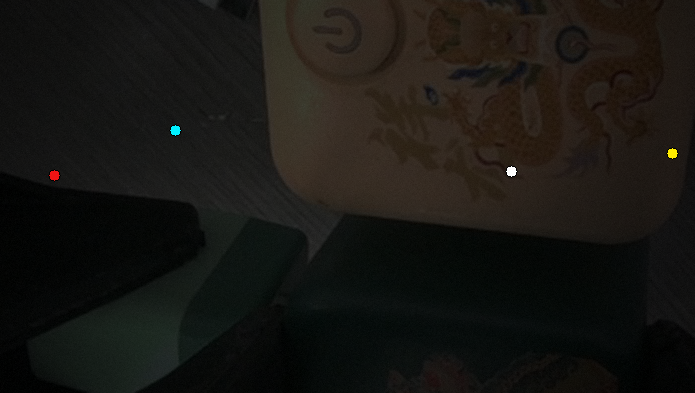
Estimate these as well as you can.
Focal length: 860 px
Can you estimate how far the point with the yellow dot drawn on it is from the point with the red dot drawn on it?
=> approximately 0.197m
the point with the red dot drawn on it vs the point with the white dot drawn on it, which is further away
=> the point with the red dot drawn on it
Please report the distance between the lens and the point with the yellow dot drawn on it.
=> approximately 0.102m
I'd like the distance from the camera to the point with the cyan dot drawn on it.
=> approximately 0.236m
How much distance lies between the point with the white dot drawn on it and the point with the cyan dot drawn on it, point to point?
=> approximately 0.143m
